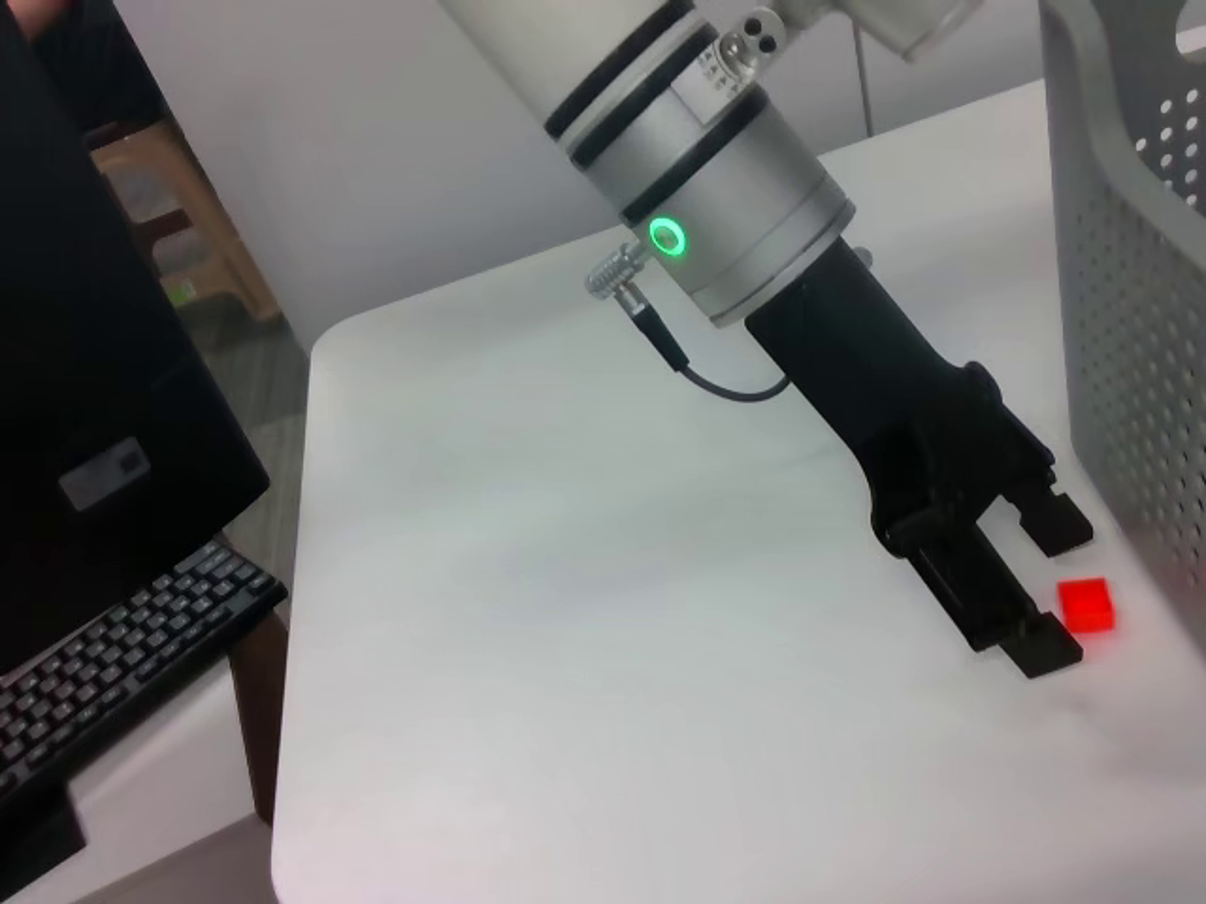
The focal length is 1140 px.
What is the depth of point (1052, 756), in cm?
35.3
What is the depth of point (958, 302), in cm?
53.6
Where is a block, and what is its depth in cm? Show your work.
Location: (1084, 607)
Edge pixels: (1083, 579), (1090, 633)
Apparent span = √((1090 - 1083)² + (633 - 579)²) = 54 px
True span ≈ 1.8 cm
Distance from the camera = focal length × true span / apparent span = 1140 × 1.8 / 54 = 38.0 cm
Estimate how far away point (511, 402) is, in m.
0.58
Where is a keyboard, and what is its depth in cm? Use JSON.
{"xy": [114, 660], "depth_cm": 79.4}
